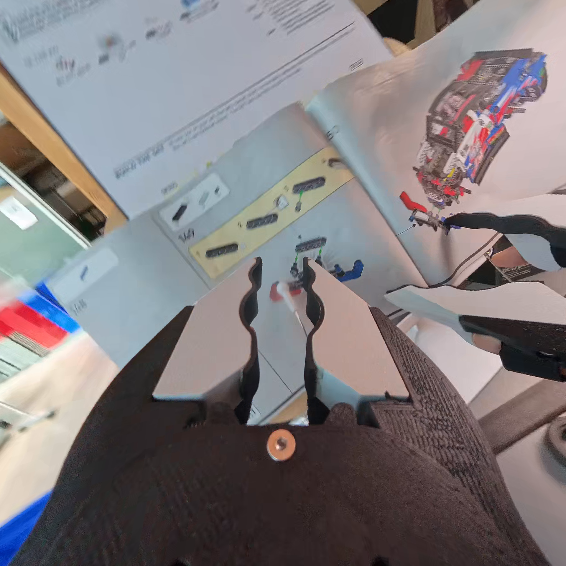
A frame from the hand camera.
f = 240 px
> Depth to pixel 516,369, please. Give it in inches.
The depth is 5.1 in.
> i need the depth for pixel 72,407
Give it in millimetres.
The camera is 2152 mm from pixel 72,407.
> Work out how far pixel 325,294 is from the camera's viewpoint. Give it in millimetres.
Approximately 102 mm.
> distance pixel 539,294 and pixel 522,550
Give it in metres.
About 0.123 m, straight-line.
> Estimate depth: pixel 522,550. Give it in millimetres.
It's about 41 mm away.
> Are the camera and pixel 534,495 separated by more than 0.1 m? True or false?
True.
